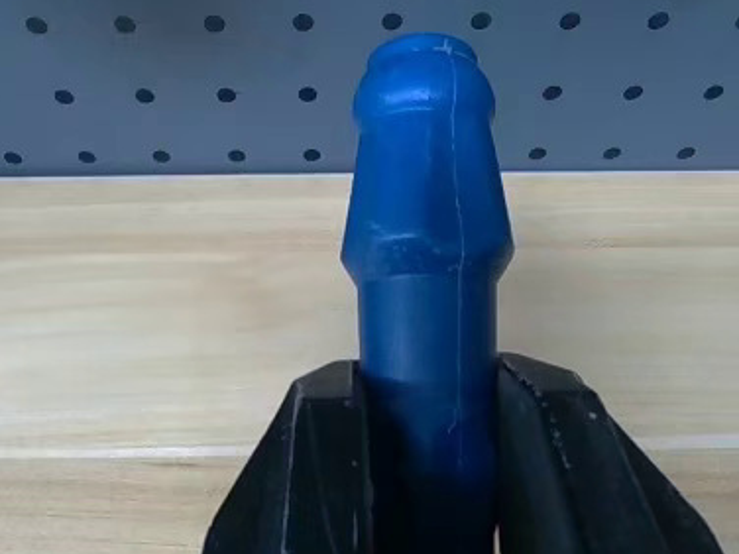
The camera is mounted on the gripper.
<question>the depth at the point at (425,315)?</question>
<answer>8.9 centimeters</answer>
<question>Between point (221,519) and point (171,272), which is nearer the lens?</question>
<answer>point (221,519)</answer>
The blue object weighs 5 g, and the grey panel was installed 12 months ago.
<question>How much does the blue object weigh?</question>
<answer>The blue object weighs 5 g.</answer>
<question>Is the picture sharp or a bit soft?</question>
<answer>The picture is a bit soft, with fine details slightly blurred.</answer>
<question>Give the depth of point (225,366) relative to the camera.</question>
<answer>21.1 centimeters</answer>
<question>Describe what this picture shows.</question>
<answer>Two black gripper fingers hold a blue, barbed-looking cylindrical object upright over a pale wooden surface, with a grey panel full of holes behind it.</answer>
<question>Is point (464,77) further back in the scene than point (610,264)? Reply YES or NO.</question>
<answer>NO</answer>
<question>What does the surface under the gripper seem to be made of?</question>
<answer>It seems to be made of light-coloured wood or a wood-look material.</answer>
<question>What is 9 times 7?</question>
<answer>9 times 7 is 63.</answer>
